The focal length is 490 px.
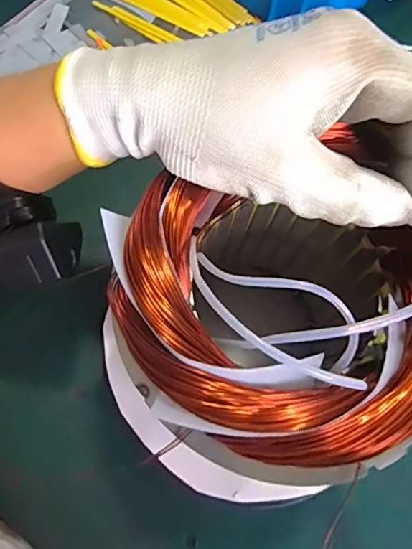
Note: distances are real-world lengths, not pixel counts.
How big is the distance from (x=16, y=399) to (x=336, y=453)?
0.811 feet

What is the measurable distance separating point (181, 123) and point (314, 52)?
0.169ft

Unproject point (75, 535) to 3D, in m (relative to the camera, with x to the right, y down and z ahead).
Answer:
(-0.084, 0.163, 0.329)

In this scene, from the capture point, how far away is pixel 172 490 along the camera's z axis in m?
0.335

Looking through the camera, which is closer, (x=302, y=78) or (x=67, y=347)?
(x=302, y=78)

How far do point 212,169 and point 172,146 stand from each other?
19 millimetres

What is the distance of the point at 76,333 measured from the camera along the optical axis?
1.201 feet

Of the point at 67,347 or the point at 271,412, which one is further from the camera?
the point at 67,347

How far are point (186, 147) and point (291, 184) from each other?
41 mm

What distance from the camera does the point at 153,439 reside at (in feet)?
1.101

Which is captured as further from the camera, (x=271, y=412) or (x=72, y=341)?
(x=72, y=341)

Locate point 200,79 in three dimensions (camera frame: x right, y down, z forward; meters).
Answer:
(-0.002, -0.072, 0.172)

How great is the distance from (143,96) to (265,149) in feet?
0.167

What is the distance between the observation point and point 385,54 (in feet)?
0.528

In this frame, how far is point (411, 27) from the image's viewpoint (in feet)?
1.549

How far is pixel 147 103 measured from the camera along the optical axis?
0.177 m

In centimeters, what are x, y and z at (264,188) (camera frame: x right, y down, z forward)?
(2.1, -3.2, 17.6)

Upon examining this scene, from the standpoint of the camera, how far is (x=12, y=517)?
327 mm

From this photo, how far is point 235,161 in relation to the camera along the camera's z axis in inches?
6.84

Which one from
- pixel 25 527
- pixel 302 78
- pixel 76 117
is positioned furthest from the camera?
pixel 25 527

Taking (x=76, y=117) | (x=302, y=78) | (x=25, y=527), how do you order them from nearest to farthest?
(x=302, y=78) → (x=76, y=117) → (x=25, y=527)

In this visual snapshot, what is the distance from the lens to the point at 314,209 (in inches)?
7.15

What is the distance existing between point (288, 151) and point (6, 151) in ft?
0.403
